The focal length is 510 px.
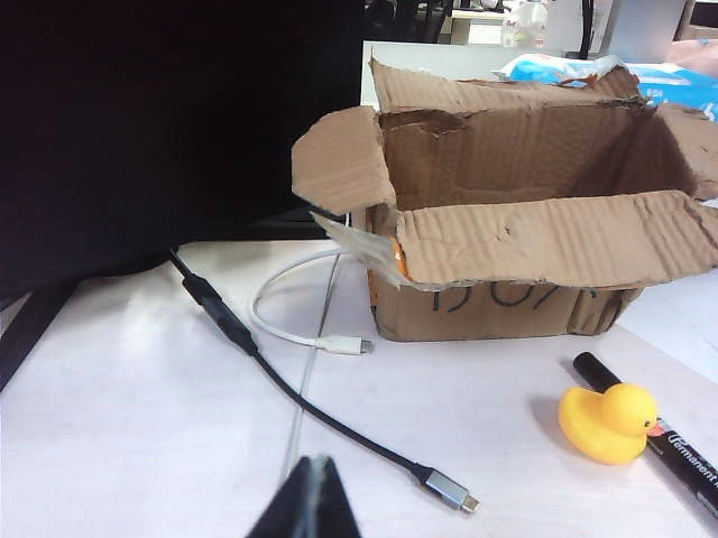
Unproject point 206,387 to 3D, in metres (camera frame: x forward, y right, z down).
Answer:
(0.319, -0.101, 0.073)

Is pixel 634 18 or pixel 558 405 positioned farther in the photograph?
pixel 634 18

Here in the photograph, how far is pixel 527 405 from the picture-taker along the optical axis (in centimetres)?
32.3

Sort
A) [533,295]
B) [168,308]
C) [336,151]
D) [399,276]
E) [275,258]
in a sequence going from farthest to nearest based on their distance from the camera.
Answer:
1. [275,258]
2. [168,308]
3. [533,295]
4. [336,151]
5. [399,276]

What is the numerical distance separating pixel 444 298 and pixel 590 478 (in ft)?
0.430

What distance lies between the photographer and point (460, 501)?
253mm

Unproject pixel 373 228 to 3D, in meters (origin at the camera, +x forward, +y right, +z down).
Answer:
(0.324, 0.003, -0.027)

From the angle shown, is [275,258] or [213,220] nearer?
[213,220]

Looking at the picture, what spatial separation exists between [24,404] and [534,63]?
49.9 centimetres

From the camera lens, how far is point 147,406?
303mm

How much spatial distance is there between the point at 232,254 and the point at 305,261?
0.068 metres

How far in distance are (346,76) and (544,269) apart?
254 millimetres

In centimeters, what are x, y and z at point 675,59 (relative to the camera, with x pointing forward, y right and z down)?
(56.3, 33.9, -23.2)

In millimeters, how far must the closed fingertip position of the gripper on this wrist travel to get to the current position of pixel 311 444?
201

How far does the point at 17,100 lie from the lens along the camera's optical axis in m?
0.271

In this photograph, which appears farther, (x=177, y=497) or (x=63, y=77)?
(x=63, y=77)

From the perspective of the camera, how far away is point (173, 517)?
0.244 meters

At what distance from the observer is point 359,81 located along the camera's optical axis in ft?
1.417

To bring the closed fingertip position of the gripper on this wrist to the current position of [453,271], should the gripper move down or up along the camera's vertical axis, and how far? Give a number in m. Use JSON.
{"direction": "up", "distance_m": 0.037}

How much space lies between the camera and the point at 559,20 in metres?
0.733

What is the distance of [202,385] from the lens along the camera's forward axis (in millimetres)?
321

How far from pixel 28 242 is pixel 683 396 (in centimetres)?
42.7

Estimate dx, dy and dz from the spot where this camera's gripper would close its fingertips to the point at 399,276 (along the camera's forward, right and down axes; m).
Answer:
(0.141, 0.024, -0.035)

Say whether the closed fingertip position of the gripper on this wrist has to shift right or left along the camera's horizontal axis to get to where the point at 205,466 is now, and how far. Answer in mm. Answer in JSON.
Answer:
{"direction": "left", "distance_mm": 76}

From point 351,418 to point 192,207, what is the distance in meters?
0.197

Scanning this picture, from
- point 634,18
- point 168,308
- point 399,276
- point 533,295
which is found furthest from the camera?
point 634,18

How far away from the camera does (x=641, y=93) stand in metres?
0.364
